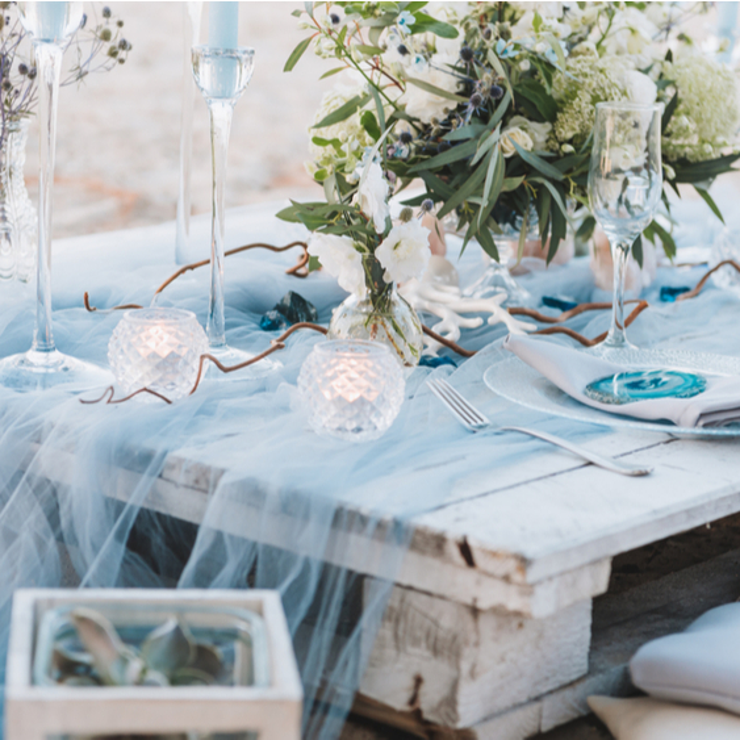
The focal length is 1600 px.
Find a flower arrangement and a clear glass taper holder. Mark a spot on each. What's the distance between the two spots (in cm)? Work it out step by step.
Flower arrangement: pixel (367, 253), depth ≈ 133.8 cm
Clear glass taper holder: pixel (221, 101), depth ≈ 133.5 cm
Difference across the image ≈ 17.5 cm
Depth difference = 133.8 - 133.5 = 0.3 cm
Distance = √(difference across the image² + depth difference²) = √(17.5² + 0.3²) = 17.5 cm
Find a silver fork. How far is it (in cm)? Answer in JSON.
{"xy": [483, 422], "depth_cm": 122.8}
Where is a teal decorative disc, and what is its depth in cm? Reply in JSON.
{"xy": [646, 387], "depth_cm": 129.5}
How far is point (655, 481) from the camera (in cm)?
114.6
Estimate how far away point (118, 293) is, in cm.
153.0
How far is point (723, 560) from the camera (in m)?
1.442
